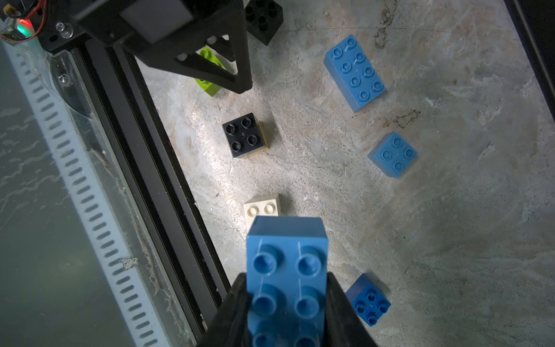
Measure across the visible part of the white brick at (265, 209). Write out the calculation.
Actual size: about 3.3 cm
Opposite edges: (244, 214), (279, 207)
Size in the image = sqrt((279 - 244)^2 + (214 - 207)^2) = 36 px
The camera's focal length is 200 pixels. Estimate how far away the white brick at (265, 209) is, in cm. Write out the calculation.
Depth = focal length * actual size / size in the image = 200 * 3.3 / 36 = 18.3 cm
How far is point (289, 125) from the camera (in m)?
0.217
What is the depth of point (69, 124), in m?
0.227
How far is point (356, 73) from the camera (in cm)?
19.3
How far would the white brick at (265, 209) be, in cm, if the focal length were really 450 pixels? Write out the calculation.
Depth = focal length * actual size / size in the image = 450 * 3.3 / 36 = 41.2 cm
